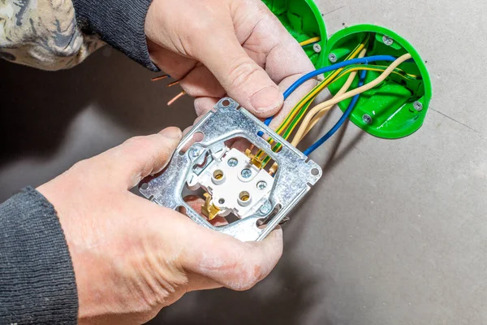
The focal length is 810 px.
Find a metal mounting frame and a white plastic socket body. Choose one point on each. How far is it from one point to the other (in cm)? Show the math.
Metal mounting frame: pixel (215, 139), depth: about 44.4 cm
White plastic socket body: pixel (233, 183), depth: about 44.4 cm
Difference in the image plane: about 2.6 cm
Depth difference = 44.4 - 44.4 = 0.0 cm
Total distance = sqrt(difference in the image plane^2 + depth difference^2) = sqrt(2.6^2 + 0.0^2) = 2.6 cm
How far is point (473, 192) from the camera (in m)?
0.478
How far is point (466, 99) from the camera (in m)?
0.452
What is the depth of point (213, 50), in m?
0.464
